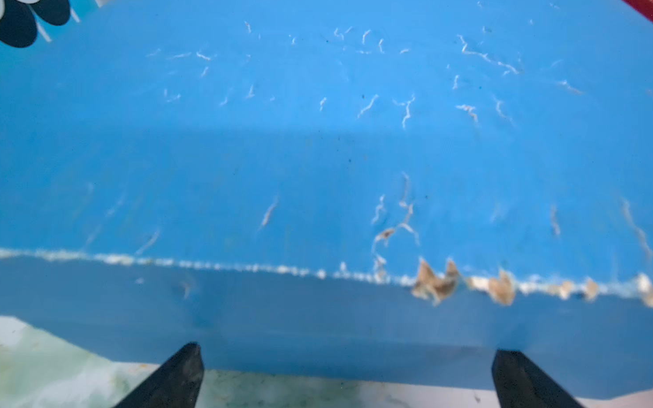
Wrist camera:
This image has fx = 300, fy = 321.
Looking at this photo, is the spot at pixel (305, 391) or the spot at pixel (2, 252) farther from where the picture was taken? spot at pixel (305, 391)
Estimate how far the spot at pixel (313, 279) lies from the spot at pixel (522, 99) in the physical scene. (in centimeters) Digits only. 8.6
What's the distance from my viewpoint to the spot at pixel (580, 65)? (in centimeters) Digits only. 10.2
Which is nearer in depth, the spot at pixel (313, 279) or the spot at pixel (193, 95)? spot at pixel (313, 279)
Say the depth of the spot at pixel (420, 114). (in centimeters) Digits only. 8.9
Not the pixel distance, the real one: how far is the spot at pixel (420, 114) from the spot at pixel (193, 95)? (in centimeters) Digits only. 7.3
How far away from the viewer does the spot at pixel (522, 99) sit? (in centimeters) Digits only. 9.2
